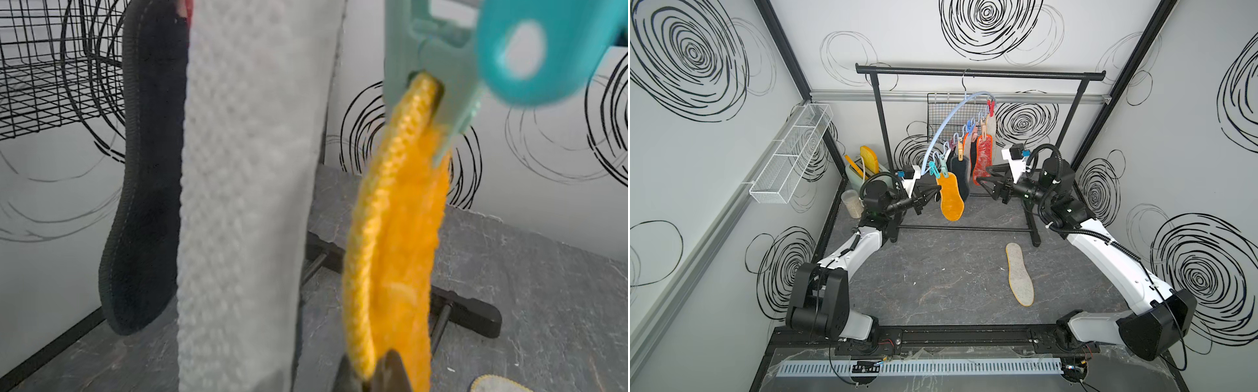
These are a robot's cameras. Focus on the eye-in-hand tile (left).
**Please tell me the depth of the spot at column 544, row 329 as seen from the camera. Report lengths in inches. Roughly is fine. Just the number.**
21

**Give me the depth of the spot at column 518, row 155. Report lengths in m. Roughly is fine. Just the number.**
0.72

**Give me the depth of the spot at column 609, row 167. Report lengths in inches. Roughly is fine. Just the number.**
25

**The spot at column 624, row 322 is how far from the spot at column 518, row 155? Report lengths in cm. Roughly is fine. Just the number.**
30

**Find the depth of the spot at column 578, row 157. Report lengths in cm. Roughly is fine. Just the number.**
67

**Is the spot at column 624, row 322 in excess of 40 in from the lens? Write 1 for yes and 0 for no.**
0

